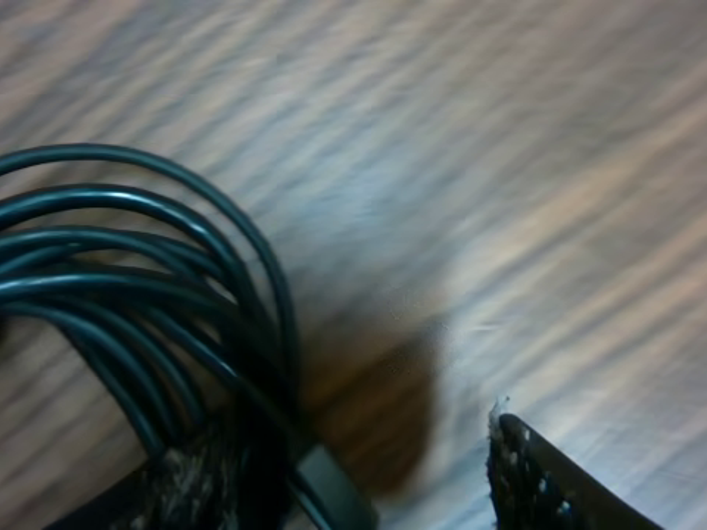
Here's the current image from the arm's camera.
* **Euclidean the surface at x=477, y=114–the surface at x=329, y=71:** 4 centimetres
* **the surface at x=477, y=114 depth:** 12 centimetres
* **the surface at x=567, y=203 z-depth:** 12 centimetres
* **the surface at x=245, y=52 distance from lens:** 12 centimetres
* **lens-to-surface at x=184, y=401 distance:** 11 centimetres
